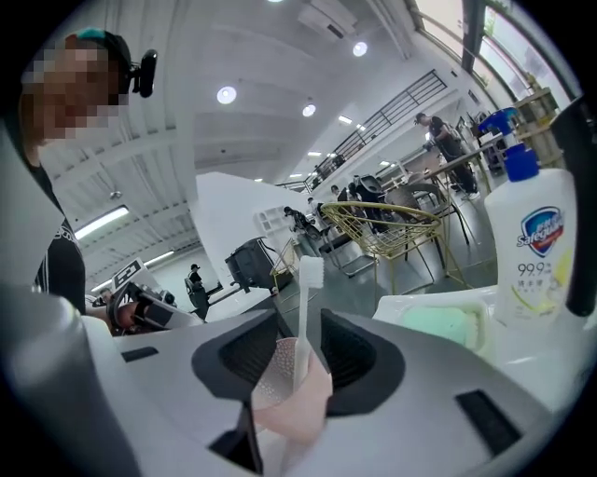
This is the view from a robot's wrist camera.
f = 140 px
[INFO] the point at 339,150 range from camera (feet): 21
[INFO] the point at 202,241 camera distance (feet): 8
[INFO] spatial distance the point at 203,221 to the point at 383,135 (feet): 20
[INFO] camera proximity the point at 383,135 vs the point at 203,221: point at 203,221
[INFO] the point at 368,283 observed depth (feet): 4
